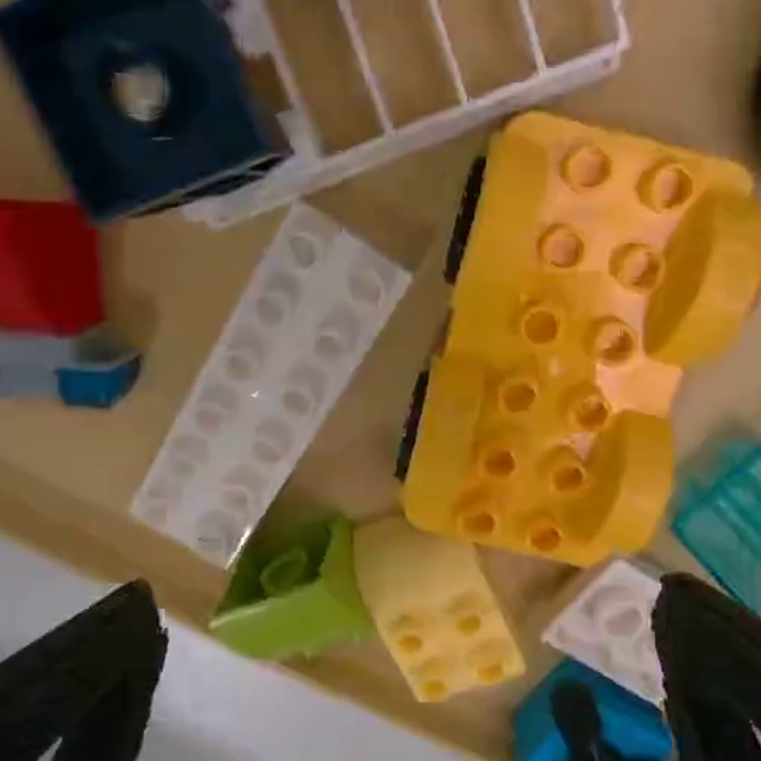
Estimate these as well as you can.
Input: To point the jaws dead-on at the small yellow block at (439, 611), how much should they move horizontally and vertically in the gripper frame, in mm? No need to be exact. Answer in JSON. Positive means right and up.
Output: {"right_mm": 8, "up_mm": -52}
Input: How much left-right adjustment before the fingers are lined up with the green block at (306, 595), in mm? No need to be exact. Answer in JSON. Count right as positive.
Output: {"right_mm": -25}
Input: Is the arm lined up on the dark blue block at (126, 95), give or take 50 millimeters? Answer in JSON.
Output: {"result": false}
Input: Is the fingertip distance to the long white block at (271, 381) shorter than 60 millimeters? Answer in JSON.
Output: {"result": false}
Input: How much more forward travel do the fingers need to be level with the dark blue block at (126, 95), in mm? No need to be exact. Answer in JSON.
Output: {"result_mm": 37}
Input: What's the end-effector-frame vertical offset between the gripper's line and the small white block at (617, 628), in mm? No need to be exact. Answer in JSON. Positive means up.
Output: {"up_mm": -64}
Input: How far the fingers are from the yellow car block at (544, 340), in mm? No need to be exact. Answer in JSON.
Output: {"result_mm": 60}
